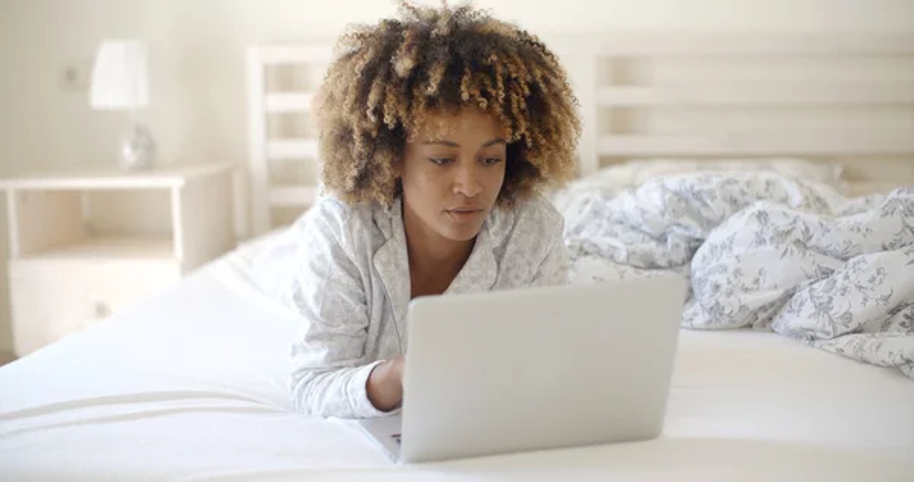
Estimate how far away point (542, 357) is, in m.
1.011
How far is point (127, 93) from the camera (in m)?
2.682
